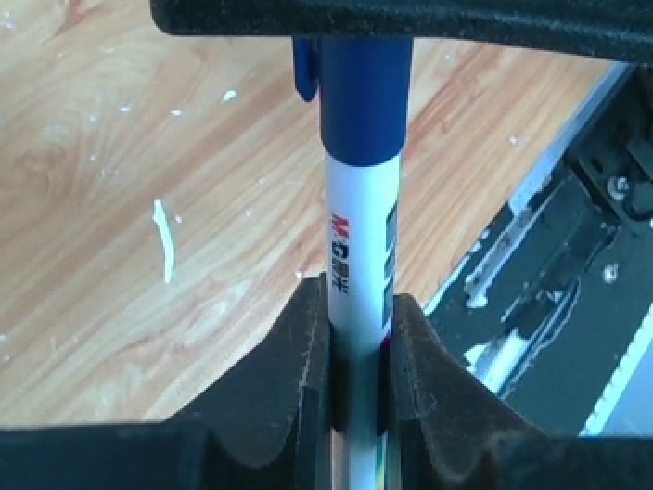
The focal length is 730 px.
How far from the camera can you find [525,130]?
0.402 meters

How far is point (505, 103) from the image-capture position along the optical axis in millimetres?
396

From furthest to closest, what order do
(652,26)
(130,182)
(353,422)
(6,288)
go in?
(130,182)
(6,288)
(353,422)
(652,26)

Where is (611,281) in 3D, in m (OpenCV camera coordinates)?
(0.166, 0.021, 0.415)

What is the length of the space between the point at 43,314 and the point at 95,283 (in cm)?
2.2

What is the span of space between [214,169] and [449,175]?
0.127 meters

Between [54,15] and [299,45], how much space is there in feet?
0.790

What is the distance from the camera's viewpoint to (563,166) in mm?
411

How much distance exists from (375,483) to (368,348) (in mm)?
43

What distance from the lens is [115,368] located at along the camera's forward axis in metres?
0.287

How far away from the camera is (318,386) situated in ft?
0.324

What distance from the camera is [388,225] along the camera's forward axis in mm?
101

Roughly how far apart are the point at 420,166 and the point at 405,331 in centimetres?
25.8

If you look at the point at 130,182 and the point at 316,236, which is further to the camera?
the point at 316,236

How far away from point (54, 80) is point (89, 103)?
0.61 inches

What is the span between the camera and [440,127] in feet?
1.227

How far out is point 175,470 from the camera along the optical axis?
4.1 cm

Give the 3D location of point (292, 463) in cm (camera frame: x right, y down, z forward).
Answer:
(-0.3, 2.2, 7.4)

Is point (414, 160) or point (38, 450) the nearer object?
point (38, 450)

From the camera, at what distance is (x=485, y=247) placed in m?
0.378

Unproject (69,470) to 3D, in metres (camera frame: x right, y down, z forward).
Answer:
(-0.012, 0.010, 0.034)

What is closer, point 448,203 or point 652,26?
point 652,26

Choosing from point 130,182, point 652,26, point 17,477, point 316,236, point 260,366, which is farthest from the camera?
point 316,236
